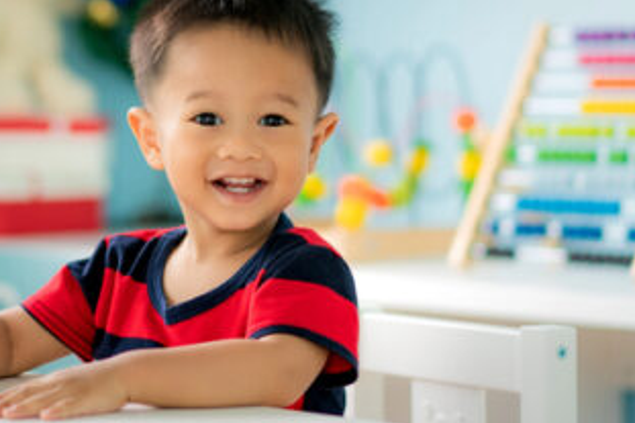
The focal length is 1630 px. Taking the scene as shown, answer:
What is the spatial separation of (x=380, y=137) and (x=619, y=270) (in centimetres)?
89

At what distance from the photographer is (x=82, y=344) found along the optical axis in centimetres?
151

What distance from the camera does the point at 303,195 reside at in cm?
284

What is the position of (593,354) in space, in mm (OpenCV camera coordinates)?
(441, 228, 2682)

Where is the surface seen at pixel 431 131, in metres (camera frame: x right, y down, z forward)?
(0.22, -0.15, 3.16)

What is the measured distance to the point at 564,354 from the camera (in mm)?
1346

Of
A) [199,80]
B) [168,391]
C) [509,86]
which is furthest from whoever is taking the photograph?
[509,86]

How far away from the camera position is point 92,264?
1527 millimetres

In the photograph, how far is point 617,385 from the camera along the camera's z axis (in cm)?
278

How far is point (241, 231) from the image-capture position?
1437 millimetres

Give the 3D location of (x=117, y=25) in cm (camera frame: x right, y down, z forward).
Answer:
(-41, -38, 332)

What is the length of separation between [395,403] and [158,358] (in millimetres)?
1250

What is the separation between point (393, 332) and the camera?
147cm

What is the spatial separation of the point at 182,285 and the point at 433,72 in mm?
1748

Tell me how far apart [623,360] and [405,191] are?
0.48 metres

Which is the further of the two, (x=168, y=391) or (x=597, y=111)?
(x=597, y=111)

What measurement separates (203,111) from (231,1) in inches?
3.9

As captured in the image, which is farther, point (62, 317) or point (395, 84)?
point (395, 84)

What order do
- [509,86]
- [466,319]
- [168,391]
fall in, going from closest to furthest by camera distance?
[168,391], [466,319], [509,86]

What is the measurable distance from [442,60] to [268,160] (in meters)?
1.77

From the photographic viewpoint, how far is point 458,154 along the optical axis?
3.11 m

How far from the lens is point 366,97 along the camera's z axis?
3.27 m
